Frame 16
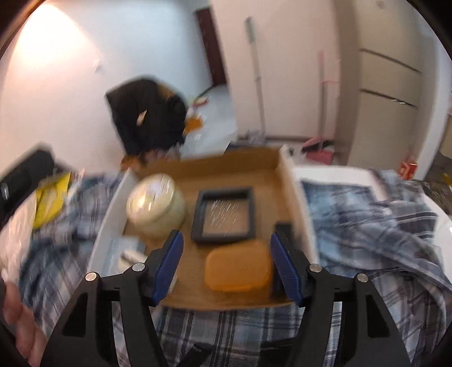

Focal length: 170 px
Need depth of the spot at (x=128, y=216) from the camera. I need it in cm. around 18.3 cm
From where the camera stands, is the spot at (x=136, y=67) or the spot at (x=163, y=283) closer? the spot at (x=163, y=283)
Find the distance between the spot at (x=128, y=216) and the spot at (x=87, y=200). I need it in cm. around 17.3 cm
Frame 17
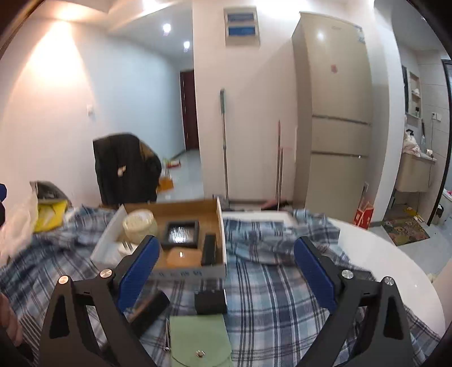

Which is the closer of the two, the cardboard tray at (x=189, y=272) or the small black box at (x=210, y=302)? the small black box
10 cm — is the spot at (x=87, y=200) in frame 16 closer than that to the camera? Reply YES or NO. NO
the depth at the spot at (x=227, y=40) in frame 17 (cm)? around 119.4 cm
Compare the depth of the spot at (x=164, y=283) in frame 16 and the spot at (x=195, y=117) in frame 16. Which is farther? the spot at (x=195, y=117) in frame 16
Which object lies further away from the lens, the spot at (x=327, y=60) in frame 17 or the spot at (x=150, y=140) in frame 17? the spot at (x=150, y=140) in frame 17
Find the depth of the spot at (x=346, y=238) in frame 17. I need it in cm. around 29.9 cm
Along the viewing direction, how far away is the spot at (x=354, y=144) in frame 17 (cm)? around 95.8 cm
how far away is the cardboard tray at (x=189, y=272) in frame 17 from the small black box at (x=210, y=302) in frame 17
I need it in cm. around 6.3 cm
